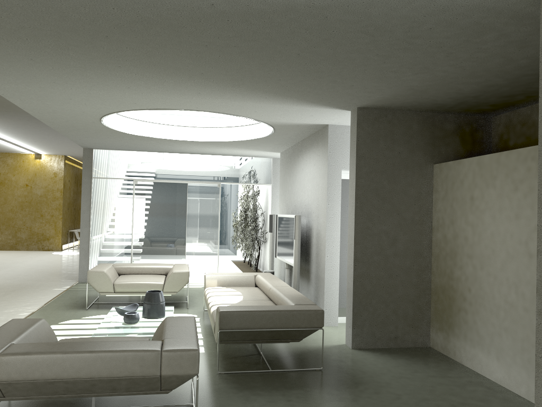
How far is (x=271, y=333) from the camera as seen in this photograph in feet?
14.7

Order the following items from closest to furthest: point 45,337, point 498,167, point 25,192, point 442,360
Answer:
point 45,337
point 498,167
point 442,360
point 25,192

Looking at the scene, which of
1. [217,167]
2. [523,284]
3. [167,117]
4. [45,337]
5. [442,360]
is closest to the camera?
[45,337]

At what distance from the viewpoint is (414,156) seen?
213 inches

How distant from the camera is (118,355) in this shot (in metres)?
3.00

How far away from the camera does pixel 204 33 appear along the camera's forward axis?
3212mm

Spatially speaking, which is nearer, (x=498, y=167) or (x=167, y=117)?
(x=498, y=167)

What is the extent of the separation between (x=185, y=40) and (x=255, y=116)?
2603 millimetres

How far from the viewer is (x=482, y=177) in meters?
4.55

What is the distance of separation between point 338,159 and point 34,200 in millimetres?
13150

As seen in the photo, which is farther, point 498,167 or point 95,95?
point 95,95

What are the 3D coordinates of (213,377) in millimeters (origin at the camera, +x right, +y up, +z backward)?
(-514, -1557, -4203)

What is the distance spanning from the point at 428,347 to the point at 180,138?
508 centimetres

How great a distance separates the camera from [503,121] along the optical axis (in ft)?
17.7

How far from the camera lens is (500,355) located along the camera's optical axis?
421cm

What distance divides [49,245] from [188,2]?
15245mm

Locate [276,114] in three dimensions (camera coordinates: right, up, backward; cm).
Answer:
(6, 109, -576)

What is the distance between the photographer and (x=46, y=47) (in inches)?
141

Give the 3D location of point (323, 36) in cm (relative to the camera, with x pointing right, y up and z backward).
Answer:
(36, 114, -321)

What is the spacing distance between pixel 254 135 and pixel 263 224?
3.46 meters

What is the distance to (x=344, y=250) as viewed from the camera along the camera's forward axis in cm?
650

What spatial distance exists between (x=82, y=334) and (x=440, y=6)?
5.02 m

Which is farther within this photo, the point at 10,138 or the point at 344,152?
the point at 10,138
